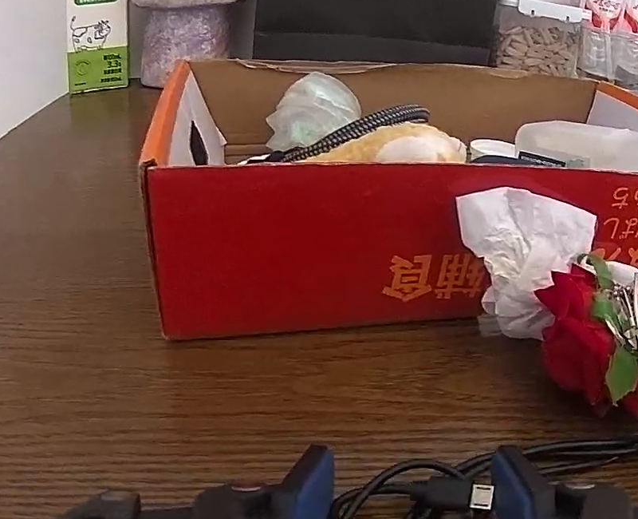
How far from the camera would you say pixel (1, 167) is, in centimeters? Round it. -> About 42 centimeters.
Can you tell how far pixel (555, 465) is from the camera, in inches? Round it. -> About 7 inches.
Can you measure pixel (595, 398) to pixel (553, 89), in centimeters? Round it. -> About 33 centimeters.
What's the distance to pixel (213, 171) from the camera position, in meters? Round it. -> About 0.19 meters.
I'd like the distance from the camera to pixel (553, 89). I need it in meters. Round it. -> About 0.44 meters.
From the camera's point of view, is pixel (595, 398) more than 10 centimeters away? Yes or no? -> Yes.
